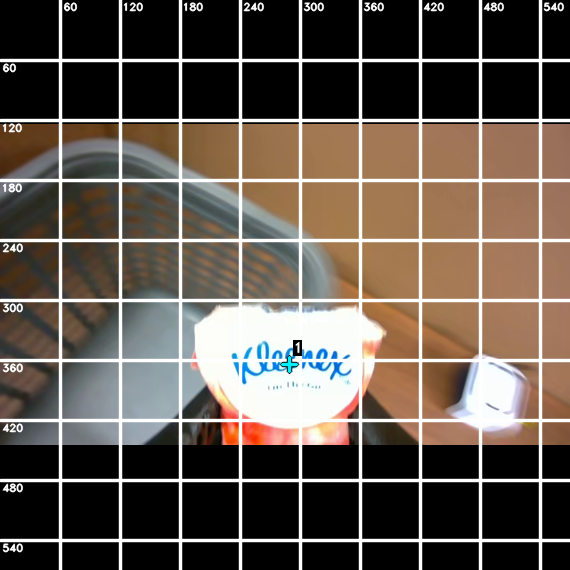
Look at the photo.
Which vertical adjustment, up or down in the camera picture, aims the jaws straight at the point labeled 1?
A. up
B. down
A

